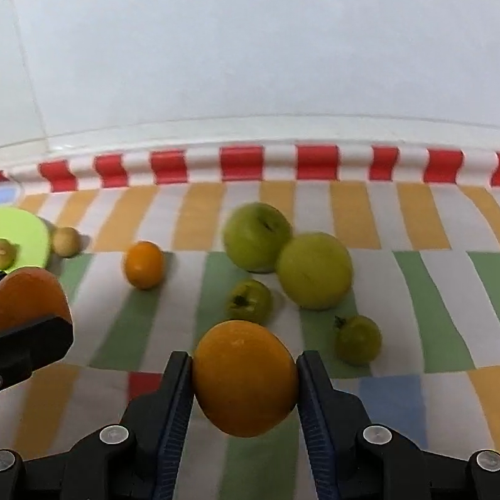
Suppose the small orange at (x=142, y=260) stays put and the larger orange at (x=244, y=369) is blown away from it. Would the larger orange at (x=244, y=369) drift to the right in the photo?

Yes

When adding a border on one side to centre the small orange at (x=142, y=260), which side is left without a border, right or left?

Right

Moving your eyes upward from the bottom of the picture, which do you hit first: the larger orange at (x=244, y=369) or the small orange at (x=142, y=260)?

The larger orange

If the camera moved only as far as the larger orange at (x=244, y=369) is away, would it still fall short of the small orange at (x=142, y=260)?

Yes

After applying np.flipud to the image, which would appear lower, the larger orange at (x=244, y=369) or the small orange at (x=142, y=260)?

The small orange

